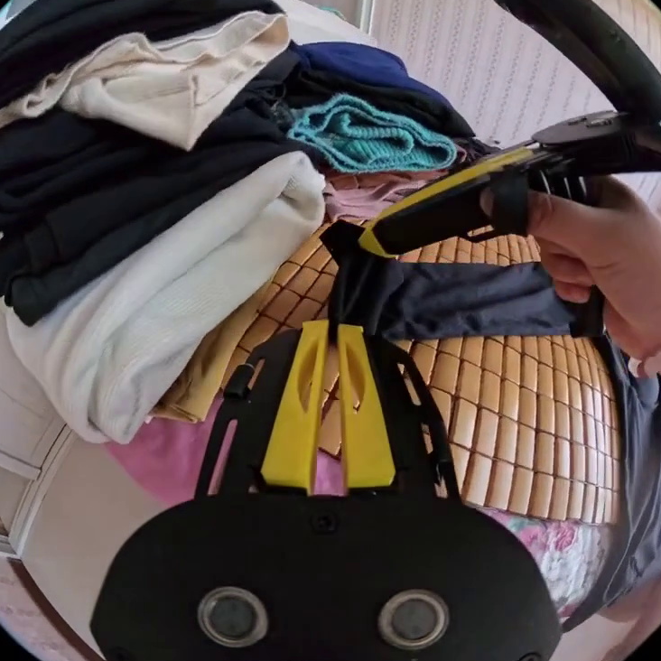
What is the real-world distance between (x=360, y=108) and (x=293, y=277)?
0.254m

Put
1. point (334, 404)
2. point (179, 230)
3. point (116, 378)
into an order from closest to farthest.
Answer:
point (116, 378)
point (179, 230)
point (334, 404)

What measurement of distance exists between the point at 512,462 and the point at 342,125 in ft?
1.484

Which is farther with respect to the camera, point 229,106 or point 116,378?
point 229,106

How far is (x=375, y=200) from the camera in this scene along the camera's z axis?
0.420m

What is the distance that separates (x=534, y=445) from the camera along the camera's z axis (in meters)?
0.197

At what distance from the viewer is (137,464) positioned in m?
0.175

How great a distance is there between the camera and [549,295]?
308 mm

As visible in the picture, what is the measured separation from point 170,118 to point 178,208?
0.203ft

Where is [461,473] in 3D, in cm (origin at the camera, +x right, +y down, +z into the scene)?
(11.3, 12.6, 18.3)

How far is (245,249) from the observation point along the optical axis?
0.569 ft

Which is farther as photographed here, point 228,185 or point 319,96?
point 319,96

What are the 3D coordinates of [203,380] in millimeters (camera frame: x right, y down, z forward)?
(-109, 43, 200)

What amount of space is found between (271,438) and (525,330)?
0.344 meters

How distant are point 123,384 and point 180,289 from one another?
6.4cm

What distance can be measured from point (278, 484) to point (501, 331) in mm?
311

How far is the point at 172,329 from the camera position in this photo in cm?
12.8

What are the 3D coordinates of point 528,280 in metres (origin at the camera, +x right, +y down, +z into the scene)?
(0.320, -0.078, 0.329)

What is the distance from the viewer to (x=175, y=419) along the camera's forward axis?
0.627ft

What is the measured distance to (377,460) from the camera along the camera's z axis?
65mm

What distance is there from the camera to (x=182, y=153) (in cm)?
14.0

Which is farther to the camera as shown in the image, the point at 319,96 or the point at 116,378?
the point at 319,96

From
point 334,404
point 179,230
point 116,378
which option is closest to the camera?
point 116,378
